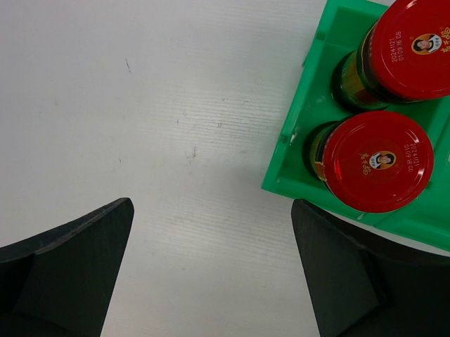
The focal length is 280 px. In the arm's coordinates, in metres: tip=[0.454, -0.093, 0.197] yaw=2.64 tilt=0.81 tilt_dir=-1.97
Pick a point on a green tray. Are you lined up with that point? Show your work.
Green tray: at (422, 221)
Where the gripper would land if it went straight down: (233, 175)
Gap right in the picture ≈ 0.187 m
Gap up in the picture ≈ -0.038 m
Picture right, in the arm's axes = (cos(yaw), sin(yaw)) = (cos(2.64), sin(2.64)) = (-0.877, 0.481)
Picture up, in the arm's axes = (-sin(yaw), cos(yaw)) = (-0.481, -0.877)
Move = gap right × picture right + gap up × picture up = 0.187 × (-0.877, 0.481) + (-0.038) × (-0.481, -0.877) = (-0.146, 0.123) m
Goal = tip + move = (0.454, -0.093) + (-0.146, 0.123) = (0.308, 0.030) m
Length of the move = √((-0.146)² + 0.123²) = 0.191 m
Lined up (within 0.02 m)? 0.191 ≥ 0.02, so no
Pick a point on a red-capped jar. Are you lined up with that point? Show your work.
Red-capped jar: at (373, 158)
Where the gripper would land if it went straight down: (233, 175)
Gap right in the picture ≈ 0.097 m
Gap up in the picture ≈ 0.025 m
Picture right, in the arm's axes = (cos(yaw), sin(yaw)) = (cos(2.64), sin(2.64)) = (-0.877, 0.481)
Picture up, in the arm's axes = (-sin(yaw), cos(yaw)) = (-0.481, -0.877)
Move = gap right × picture right + gap up × picture up = 0.097 × (-0.877, 0.481) + 0.025 × (-0.481, -0.877) = (-0.097, 0.025) m
Goal = tip + move = (0.454, -0.093) + (-0.097, 0.025) = (0.357, -0.068) m
Length of the move = √((-0.097)² + 0.025²) = 0.100 m
Lined up (within 0.02 m)? 0.100 ≥ 0.02, so no
